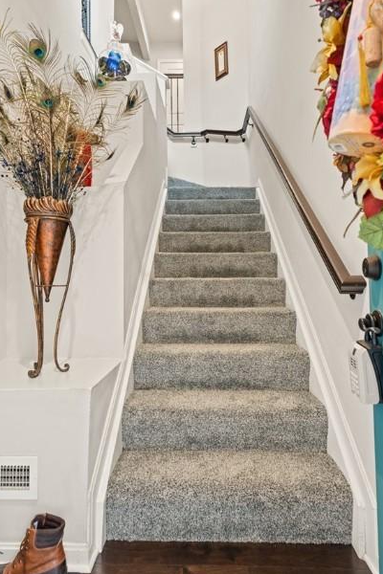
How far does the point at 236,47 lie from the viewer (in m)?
4.78

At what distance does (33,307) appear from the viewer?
1835 millimetres

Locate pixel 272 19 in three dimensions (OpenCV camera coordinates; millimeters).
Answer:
(635, -2079, 2996)

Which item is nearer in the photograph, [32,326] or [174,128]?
[32,326]

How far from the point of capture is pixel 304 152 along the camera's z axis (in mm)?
2101

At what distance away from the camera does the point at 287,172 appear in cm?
226

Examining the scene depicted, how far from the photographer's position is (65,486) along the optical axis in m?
1.29

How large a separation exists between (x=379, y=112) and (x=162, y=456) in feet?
4.91

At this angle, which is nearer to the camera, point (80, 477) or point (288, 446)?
point (80, 477)

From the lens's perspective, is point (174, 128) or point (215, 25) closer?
point (215, 25)

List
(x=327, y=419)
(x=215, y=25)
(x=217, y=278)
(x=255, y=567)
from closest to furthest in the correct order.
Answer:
(x=255, y=567) → (x=327, y=419) → (x=217, y=278) → (x=215, y=25)

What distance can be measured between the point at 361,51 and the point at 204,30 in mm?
5539

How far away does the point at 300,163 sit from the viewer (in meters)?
2.19

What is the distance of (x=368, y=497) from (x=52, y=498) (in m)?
1.10

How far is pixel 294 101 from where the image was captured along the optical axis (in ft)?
7.65

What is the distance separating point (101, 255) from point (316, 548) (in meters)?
1.52

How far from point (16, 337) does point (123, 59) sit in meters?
1.78

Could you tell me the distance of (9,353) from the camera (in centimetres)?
178

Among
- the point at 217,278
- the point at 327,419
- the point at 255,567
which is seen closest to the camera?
the point at 255,567

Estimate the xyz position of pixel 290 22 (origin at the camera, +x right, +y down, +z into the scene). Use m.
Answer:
(0.63, -1.67, 2.42)

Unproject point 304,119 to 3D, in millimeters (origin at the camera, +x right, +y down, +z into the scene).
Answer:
(632, -928, 2099)

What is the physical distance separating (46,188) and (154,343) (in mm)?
1037

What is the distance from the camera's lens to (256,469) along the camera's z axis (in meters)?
1.46
